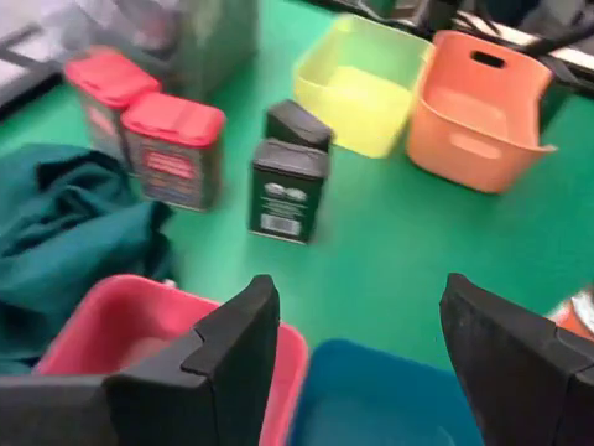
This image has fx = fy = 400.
[request] Estimate how far the blue tray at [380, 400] sits to the left or right of the gripper tips. No need to be exact. Tell me briefly.
[reply] Probably 3 centimetres to the right.
[request] Along the approach direction, how far is the teal cloth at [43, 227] past the fingertips? No need to be exact. Tell me briefly.
[reply] Still 17 centimetres.
[request] To aim at the blue tray, must I shift up or down in what my camera sees? Tell me briefly.
[reply] Needs to go down.
[request] How far forward must the end effector still travel before its fingertips come level with the blue tray? No need to be exact. Tell me briefly.
[reply] Still 12 centimetres.
[request] Measure the sideways offset of the teal cloth from the jaws. No need to be exact. Tell me briefly.
[reply] 21 centimetres to the left, roughly.
